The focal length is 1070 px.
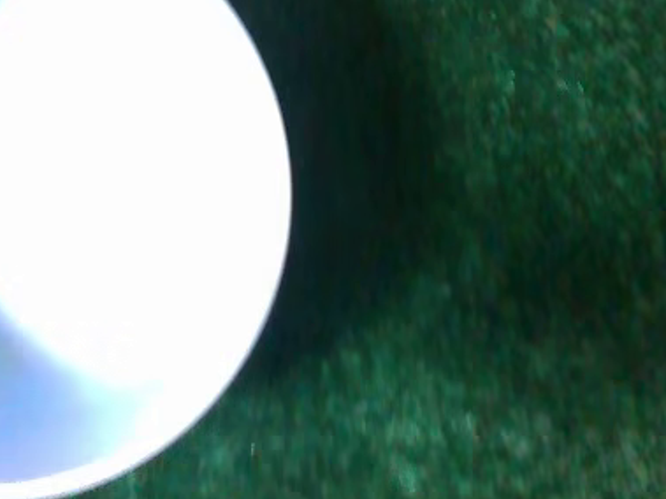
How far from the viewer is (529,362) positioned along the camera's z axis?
0.268m

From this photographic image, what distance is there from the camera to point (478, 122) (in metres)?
0.259

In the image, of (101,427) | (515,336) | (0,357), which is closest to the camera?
(101,427)

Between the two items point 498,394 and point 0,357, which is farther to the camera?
point 498,394

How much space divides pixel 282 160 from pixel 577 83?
0.093 metres

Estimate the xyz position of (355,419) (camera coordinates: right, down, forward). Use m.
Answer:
(0.005, 0.041, 0.267)

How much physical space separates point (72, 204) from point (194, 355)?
53 mm

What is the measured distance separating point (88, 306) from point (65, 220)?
22 millimetres

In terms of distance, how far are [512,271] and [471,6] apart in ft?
0.212

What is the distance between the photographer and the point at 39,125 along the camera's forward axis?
0.824 ft

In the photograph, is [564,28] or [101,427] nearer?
[101,427]

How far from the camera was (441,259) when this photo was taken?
263 millimetres

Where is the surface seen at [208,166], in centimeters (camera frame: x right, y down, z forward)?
(-3.0, -2.0, 25.5)

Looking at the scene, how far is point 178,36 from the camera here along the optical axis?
0.815 ft

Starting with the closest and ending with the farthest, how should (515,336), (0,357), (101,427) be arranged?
1. (101,427)
2. (0,357)
3. (515,336)

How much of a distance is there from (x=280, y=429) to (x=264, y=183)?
0.080 metres

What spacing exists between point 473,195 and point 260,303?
0.258 ft

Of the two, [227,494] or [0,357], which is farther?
[227,494]

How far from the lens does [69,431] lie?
22.0 cm

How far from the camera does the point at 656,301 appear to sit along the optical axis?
268 millimetres

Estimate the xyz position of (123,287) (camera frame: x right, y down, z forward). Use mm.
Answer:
(-50, 9, 256)

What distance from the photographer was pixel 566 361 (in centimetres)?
26.9

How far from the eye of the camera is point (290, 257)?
260mm
